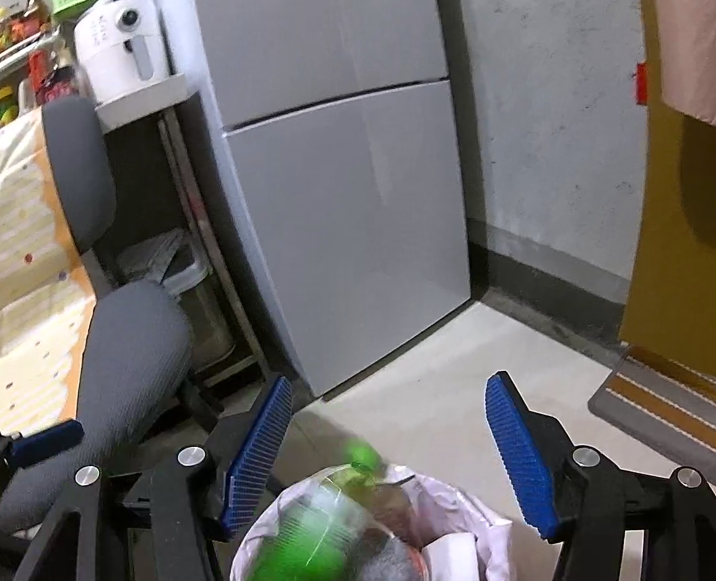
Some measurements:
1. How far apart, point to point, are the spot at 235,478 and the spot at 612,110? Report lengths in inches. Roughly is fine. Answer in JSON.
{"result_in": 30}
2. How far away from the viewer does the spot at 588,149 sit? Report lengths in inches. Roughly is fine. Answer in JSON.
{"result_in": 24}
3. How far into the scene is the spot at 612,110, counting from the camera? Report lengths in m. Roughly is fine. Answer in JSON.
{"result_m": 0.53}
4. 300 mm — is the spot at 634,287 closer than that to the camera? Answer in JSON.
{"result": false}
